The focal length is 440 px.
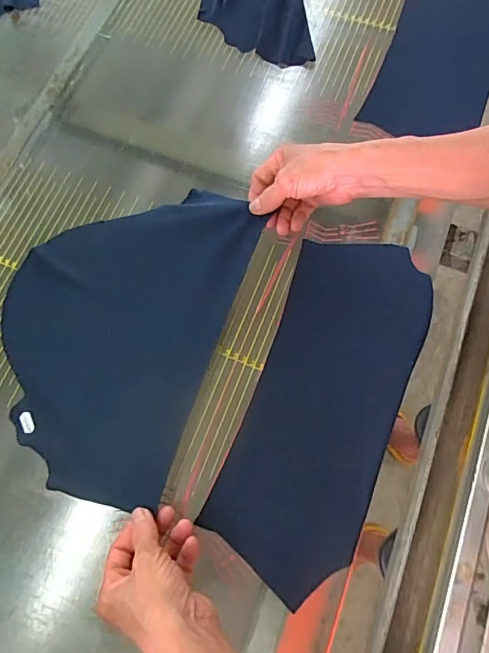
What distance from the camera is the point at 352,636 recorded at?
112.2 centimetres

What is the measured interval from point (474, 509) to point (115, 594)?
1.022 feet

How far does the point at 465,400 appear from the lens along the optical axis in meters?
0.47

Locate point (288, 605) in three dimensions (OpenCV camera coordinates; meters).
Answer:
(0.038, 0.247, 0.431)

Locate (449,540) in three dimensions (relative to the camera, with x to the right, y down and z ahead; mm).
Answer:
(182, 188, 429)

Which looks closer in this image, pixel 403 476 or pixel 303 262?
pixel 303 262

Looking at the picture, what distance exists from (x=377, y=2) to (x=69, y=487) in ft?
2.35

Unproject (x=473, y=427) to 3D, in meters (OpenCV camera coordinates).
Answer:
(0.224, 0.096, 0.461)

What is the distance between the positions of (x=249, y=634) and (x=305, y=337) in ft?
0.93

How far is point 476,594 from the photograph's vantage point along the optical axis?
42.9 centimetres

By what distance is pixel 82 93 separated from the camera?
57.3cm

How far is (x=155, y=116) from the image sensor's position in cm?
57.9

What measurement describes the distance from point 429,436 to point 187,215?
35.1 cm

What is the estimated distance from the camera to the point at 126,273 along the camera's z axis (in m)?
0.50

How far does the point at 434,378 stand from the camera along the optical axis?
50.14 inches

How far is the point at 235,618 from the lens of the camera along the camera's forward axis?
0.43m

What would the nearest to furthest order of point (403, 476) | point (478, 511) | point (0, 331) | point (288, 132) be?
1. point (478, 511)
2. point (0, 331)
3. point (288, 132)
4. point (403, 476)

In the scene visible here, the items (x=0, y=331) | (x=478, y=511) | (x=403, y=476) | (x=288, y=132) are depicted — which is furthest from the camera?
(x=403, y=476)

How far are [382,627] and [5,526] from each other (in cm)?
36.8

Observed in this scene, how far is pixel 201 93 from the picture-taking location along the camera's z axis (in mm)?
578

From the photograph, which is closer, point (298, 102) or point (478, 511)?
point (478, 511)

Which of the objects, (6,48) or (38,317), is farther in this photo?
(6,48)

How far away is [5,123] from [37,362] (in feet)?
1.09
